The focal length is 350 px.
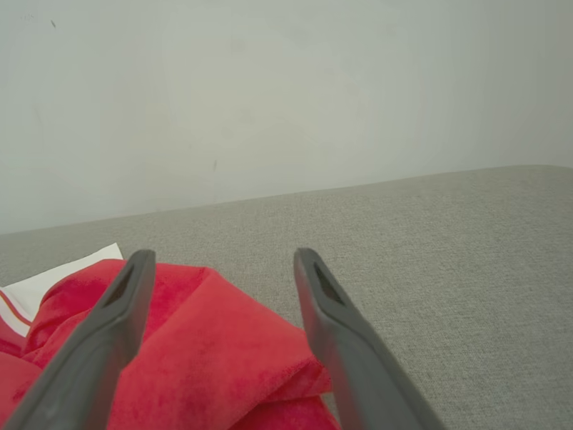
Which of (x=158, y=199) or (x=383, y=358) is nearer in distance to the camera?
(x=383, y=358)

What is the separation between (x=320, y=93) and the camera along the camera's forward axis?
507mm

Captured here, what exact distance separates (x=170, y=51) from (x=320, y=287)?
47.6cm

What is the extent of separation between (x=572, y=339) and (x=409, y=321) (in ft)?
0.274

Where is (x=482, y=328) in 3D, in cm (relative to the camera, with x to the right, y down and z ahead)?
(11.3, 6.6, 21.7)

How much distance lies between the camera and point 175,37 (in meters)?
0.462

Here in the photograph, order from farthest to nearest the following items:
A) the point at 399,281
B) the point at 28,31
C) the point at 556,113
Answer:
the point at 556,113, the point at 28,31, the point at 399,281

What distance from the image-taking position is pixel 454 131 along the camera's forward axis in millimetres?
540

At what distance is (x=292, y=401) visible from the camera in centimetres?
16.0

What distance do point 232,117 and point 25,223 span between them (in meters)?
0.428

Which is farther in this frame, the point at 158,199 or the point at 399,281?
the point at 158,199

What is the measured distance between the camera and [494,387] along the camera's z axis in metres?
0.185

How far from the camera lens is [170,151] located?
0.533 metres

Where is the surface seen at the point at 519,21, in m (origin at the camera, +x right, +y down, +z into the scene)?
(0.292, -0.245, 0.477)

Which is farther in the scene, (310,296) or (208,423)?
(208,423)

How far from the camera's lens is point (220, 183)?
0.561 m

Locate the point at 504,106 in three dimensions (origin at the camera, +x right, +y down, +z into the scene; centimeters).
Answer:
(30.0, -15.1, 52.6)

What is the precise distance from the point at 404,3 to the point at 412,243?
337mm

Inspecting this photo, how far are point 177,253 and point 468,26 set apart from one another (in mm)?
460

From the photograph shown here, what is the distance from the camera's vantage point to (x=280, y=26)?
46.5 cm

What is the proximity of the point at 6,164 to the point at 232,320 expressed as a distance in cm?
58.5

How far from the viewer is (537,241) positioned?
0.287 metres

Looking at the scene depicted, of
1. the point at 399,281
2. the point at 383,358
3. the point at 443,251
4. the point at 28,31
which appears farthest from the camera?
the point at 28,31
